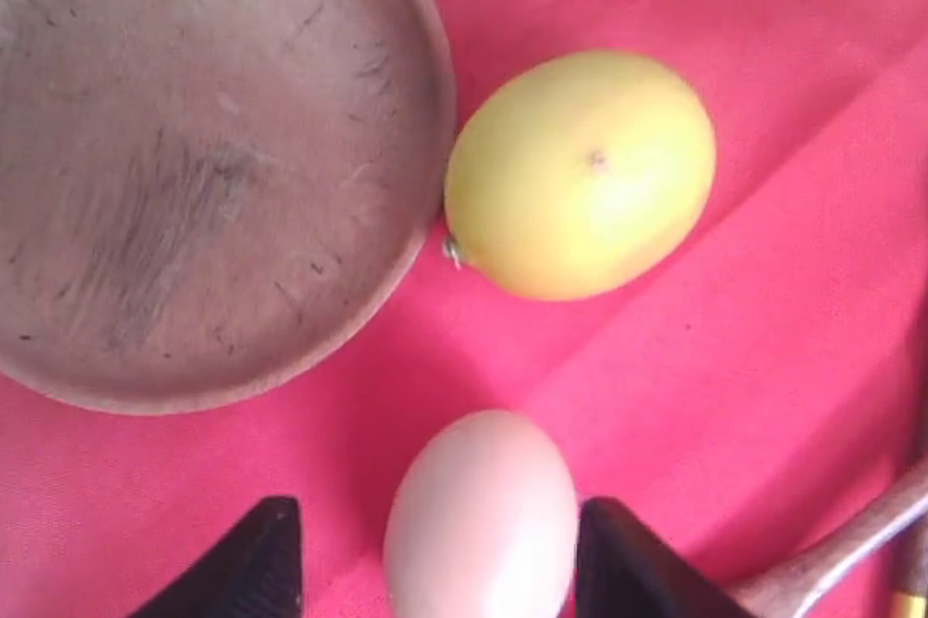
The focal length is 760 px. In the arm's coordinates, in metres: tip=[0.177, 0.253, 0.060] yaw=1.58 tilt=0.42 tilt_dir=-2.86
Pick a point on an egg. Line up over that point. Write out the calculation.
Egg: pixel (480, 541)
Going straight down, the gripper lands at: (460, 514)
Offset right in the picture ≈ 0.004 m
Offset up in the picture ≈ -0.005 m
Picture right, in the arm's axes = (cos(yaw), sin(yaw)) = (cos(1.58), sin(1.58)) = (-0.009, 1.000)
Picture up, in the arm's axes = (-sin(yaw), cos(yaw)) = (-1.000, -0.009)
Move = offset right × picture right + offset up × picture up = 0.004 × (-0.009, 1.000) + (-0.005) × (-1.000, -0.009) = (0.005, 0.004) m
Goal = tip + move = (0.177, 0.253) + (0.005, 0.004) = (0.182, 0.257) m
Distance to move = √(0.005² + 0.004²) = 0.006 m
Lined up to begin with (within 0.02 m)? 0.006 < 0.02, so yes
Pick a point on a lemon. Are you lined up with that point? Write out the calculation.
Lemon: pixel (579, 169)
Going straight down, the gripper lands at: (460, 514)
Offset right in the picture ≈ 0.023 m
Offset up in the picture ≈ 0.070 m
Picture right, in the arm's axes = (cos(yaw), sin(yaw)) = (cos(1.58), sin(1.58)) = (-0.009, 1.000)
Picture up, in the arm's axes = (-sin(yaw), cos(yaw)) = (-1.000, -0.009)
Move = offset right × picture right + offset up × picture up = 0.023 × (-0.009, 1.000) + 0.070 × (-1.000, -0.009) = (-0.070, 0.022) m
Goal = tip + move = (0.177, 0.253) + (-0.070, 0.022) = (0.107, 0.275) m
Distance to move = √((-0.070)² + 0.022²) = 0.073 m
Lined up (within 0.02 m)? 0.073 ≥ 0.02, so no
